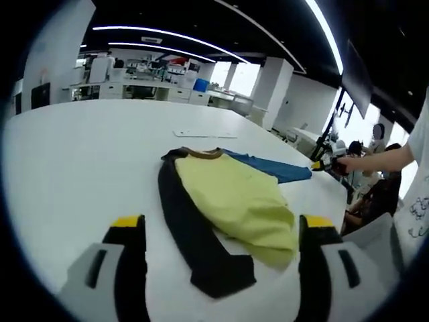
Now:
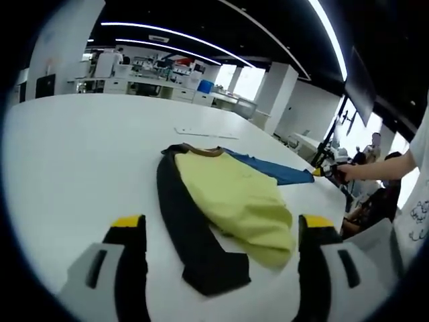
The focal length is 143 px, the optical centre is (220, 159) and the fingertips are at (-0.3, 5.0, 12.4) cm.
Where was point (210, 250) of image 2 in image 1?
[215, 254]
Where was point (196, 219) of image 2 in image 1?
[200, 223]
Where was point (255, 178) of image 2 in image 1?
[256, 179]
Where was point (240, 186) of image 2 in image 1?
[241, 188]
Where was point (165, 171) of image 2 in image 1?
[165, 177]
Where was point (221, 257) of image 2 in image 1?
[226, 260]
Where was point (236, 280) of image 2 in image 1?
[242, 281]
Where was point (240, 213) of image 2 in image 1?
[243, 216]
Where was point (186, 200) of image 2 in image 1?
[188, 205]
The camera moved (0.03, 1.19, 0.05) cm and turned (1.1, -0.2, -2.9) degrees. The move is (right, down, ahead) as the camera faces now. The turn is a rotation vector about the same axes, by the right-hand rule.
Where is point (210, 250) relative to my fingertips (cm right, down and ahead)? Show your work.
Match in image 1: (215, 254)
Lens distortion: too large to triangulate
Depth by eye ≈ 16.6 cm
Right of the camera ≈ -1.3 cm
Down from the camera ≈ 12.5 cm
Offset = (right, down, depth) − fingertips = (-1.3, 12.5, 16.6) − (-0.3, 5.0, 12.4) = (-1.0, 7.5, 4.2) cm
Is that point where the fingertips would close? no
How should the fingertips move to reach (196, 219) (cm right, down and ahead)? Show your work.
Match in image 1: (200, 223)
Lens distortion: small
With the camera's turn undone = (200, 223) rotated by (-1.1, 0.2, 2.9) degrees = (197, 225)
Shift in y = 225 − 219 = 6 px, too small to triangulate
Depth by eye ≈ 19.9 cm
Right of the camera ≈ -3.5 cm
Down from the camera ≈ 9.0 cm
Offset = (right, down, depth) − fingertips = (-3.5, 9.0, 19.9) − (-0.3, 5.0, 12.4) = (-3.2, 4.0, 7.5) cm
Is that point where the fingertips would close? no
